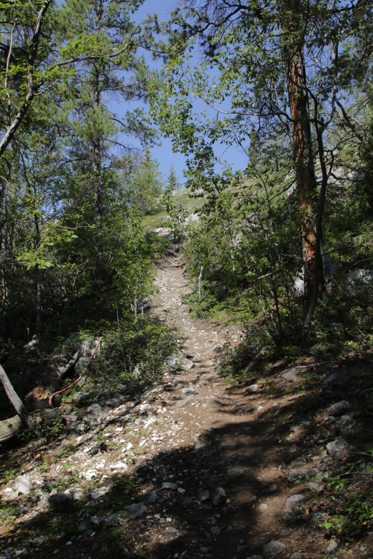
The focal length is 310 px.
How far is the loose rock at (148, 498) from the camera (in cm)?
328.5
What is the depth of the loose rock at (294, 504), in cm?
246.5
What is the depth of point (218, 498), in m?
2.994
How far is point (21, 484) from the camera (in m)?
4.047
